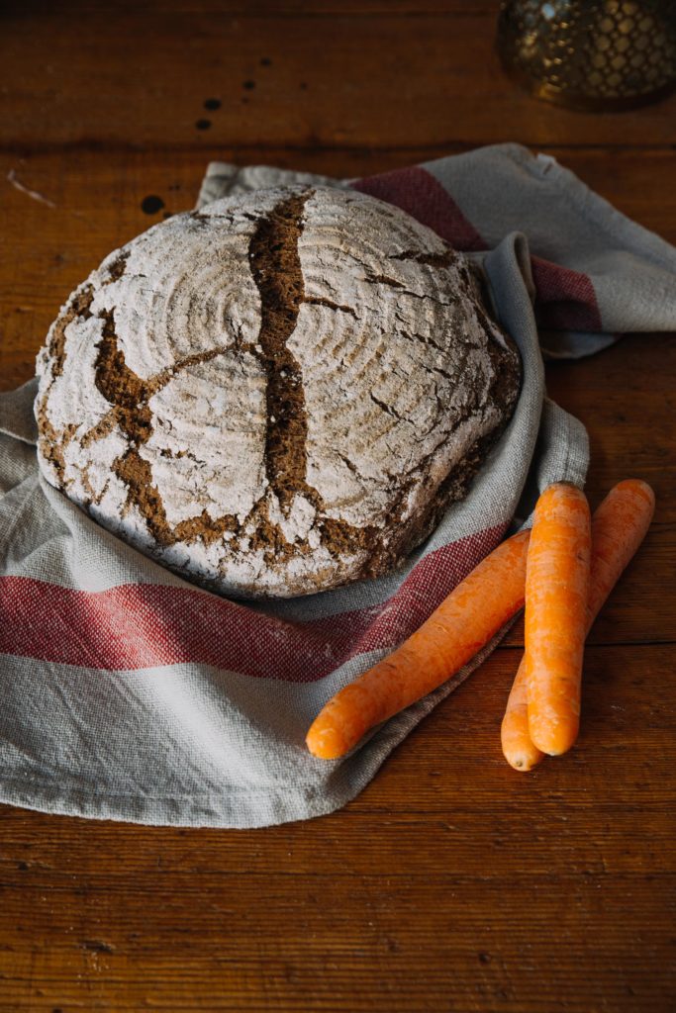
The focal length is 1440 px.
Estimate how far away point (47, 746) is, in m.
0.672
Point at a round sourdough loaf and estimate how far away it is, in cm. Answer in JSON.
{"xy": [275, 389], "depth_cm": 69.7}
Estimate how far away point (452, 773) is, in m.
0.677
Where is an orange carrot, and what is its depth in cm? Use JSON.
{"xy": [604, 576], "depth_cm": 71.5}
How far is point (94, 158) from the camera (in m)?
0.965
